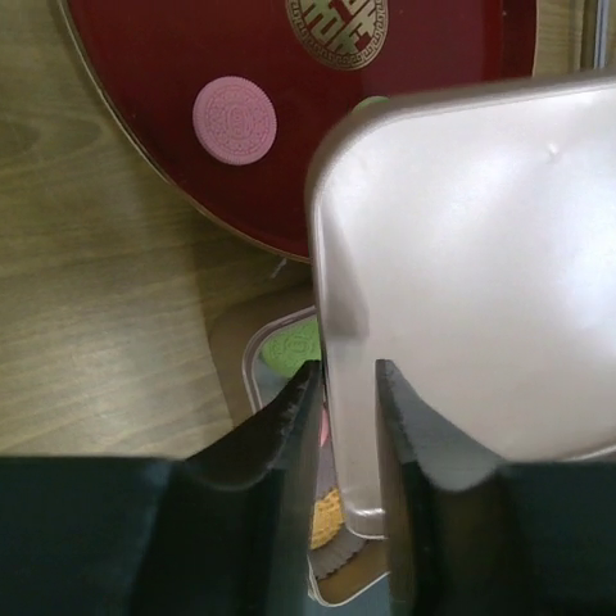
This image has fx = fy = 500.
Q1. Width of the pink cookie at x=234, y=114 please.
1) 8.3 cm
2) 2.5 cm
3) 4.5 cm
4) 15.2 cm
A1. 3

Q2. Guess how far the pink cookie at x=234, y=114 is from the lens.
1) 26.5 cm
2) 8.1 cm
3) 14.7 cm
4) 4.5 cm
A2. 1

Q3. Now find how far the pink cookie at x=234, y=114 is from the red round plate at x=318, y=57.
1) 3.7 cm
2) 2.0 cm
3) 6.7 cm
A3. 3

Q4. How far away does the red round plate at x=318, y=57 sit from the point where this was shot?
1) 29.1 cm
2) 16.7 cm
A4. 1

